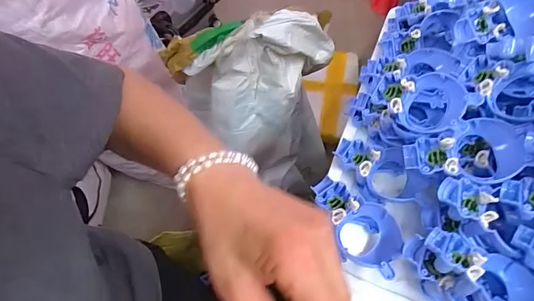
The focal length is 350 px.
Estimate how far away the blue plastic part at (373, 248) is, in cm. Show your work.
Edge pixels: (339, 221), (401, 253)
Real size ≈ 6.5 cm
Apparent size = √((401 − 339)² + (253 − 221)²) = 70 px
Distance = focal length × real size / apparent size = 350 × 6.5 / 70 = 32.5 cm
